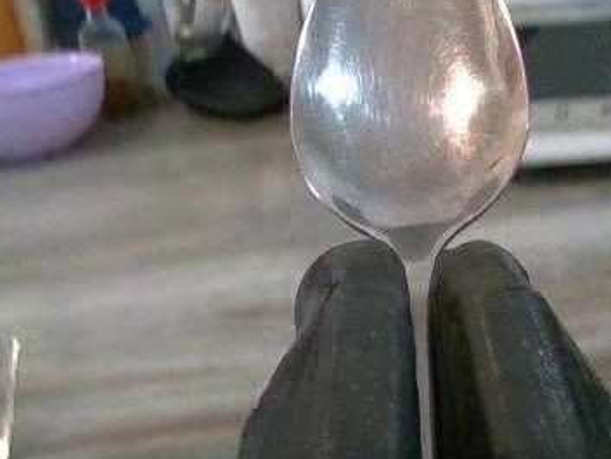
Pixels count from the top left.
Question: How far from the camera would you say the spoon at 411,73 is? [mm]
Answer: Estimated at 117 mm.

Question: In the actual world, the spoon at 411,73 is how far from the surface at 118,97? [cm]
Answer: I'd say 53.6 cm.

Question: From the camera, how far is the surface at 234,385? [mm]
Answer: About 252 mm.

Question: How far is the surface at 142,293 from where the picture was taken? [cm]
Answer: The camera is 32.7 cm from the surface at 142,293.

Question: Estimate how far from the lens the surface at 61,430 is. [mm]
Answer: 243 mm from the camera.

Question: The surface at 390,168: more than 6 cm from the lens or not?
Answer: yep

